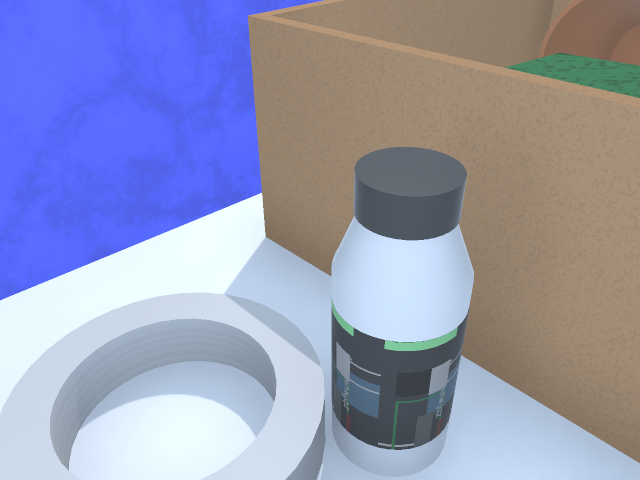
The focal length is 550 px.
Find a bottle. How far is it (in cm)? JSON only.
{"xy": [399, 310], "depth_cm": 15.0}
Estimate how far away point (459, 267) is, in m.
0.154
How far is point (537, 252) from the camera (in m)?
0.190
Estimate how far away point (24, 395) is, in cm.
19.2
